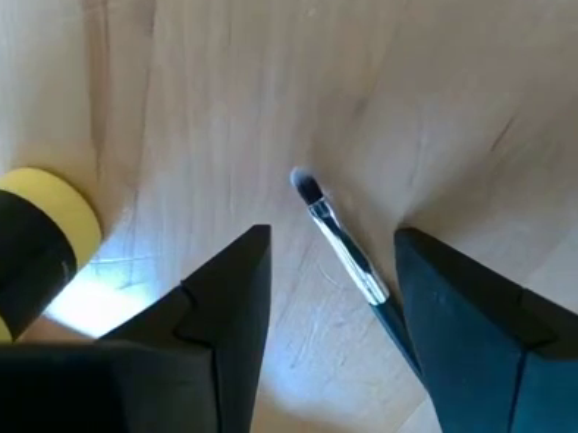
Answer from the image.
### Find the depth of the thin brush at (341, 242). Use centimeters.
approx. 11.0 centimeters

